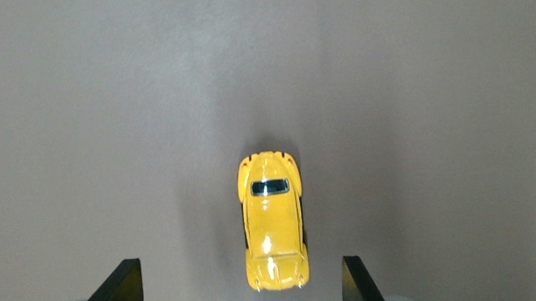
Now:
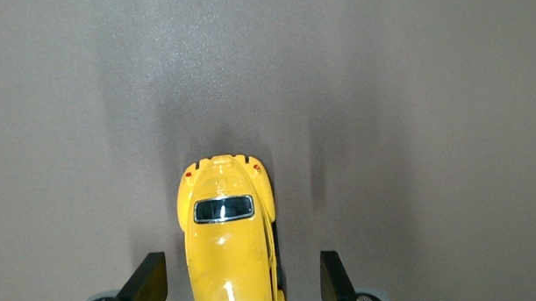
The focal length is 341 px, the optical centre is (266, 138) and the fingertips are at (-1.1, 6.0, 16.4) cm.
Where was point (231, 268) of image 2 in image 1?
[272, 226]
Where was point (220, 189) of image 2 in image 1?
[266, 175]
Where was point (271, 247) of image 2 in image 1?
[299, 213]
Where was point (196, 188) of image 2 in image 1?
[251, 173]
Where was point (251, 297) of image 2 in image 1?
[285, 245]
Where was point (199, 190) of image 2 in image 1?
[253, 175]
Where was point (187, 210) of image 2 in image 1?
[245, 187]
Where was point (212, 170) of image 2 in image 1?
[260, 162]
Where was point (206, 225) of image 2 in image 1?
[258, 197]
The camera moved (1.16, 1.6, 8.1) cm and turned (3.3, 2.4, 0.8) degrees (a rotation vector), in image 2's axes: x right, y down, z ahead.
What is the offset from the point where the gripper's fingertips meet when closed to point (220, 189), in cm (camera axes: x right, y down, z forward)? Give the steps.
Match in image 1: (266, 175)
Lens distortion: small
With the camera's turn undone = (266, 175) rotated by (-3.3, -2.4, -0.8) degrees = (252, 195)
Parallax in x = 252 − 220 = 32 px
Pixels from centre = 252 − 266 = -14 px
Depth = (focal length × move right − pixels from centre × move ahead) / parallax = (341 × 1.16 − (-14) × 8.1) / 32 = (395.56 − (-113.4)) / 32 = 508.96 / 32 = 15.9 cm
Right of the camera = (x − centre x) × depth / focal length = (220 − 266) × 15.9 / 341 = -2.1 cm
Down from the camera = (y − centre y) × depth / focal length = (189 − 138) × 15.9 / 341 = 2.4 cm
From the fingertips = (right, down, depth) − fingertips = (-2.1, 2.4, 15.9) − (-1.1, 6.0, 16.4) = (-1.0, -3.6, -0.5) cm
Between the fingers? no
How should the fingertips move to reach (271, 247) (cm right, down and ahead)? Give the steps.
Match in image 1: (299, 213)
Lens distortion: small
With the camera's turn undone = (299, 213) rotated by (-3.3, -2.4, -0.8) degrees = (286, 233)
Parallax in x = 286 − 271 = 15 px
Pixels from centre = 286 − 266 = 20 px
Depth = (focal length × move right − pixels from centre × move ahead) / parallax = (341 × 1.16 − 20 × 8.1) / 15 = (395.56 − 162) / 15 = 233.56 / 15 = 15.6 cm
Right of the camera = (x − centre x) × depth / focal length = (271 − 266) × 15.6 / 341 = 0.2 cm
Down from the camera = (y − centre y) × depth / focal length = (247 − 138) × 15.6 / 341 = 5.0 cm
From the fingertips = (right, down, depth) − fingertips = (0.2, 5.0, 15.6) − (-1.1, 6.0, 16.4) = (1.3, -1.0, -0.8) cm
Between the fingers? maybe
